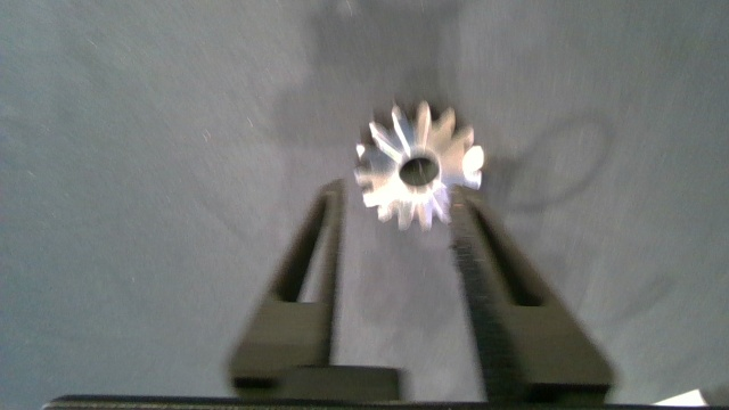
Question: Give the depth of the surface at [44, 347] relative to the camera. Reply in plain English.
Answer: 23.8cm, roughly.

Question: Quick one: depth of the surface at [360, 43]? Reply in plain English.
Answer: Depth: 15.5cm.

Question: What's the distance between the surface at [558, 365] and the surface at [625, 95]? Reply in plain English.
Answer: About 14.8cm.

Question: The surface at [451, 79] vs the surface at [558, 365]: is the first one farther from the camera?
Answer: Yes.

Question: Tell me the distance from the viewpoint to the surface at [131, 112]. Reply in plain English.
Answer: It's roughly 16.9cm from the lens.

Question: I'm wondering how far the surface at [131, 112] is from the surface at [21, 114]. Reply in plain English.
Answer: About 5.3cm, straight-line.

